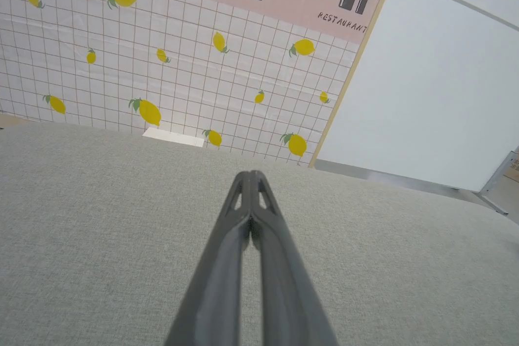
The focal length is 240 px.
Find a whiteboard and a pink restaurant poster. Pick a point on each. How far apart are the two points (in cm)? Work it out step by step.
Whiteboard: pixel (450, 94), depth ≈ 104.8 cm
Pink restaurant poster: pixel (334, 13), depth ≈ 75.3 cm
Offset in the image plane ≈ 67.4 cm
Depth offset = 104.8 - 75.3 = 29.5 cm
Straight-line distance = √(offset in the image plane² + depth offset²) = √(67.4² + 29.5²) = 73.6 cm
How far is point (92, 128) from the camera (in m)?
0.42
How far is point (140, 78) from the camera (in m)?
0.83
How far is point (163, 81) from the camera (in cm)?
84.4
